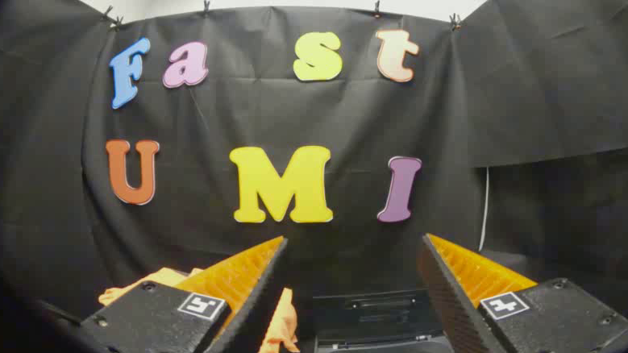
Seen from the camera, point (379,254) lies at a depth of 95.6 cm.
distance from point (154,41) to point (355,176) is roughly 118.6 cm
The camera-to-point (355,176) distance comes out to 92.6 cm.
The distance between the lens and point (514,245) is 71.9 cm.
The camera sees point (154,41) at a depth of 90.5 cm.
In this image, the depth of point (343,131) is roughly 91.1 cm.
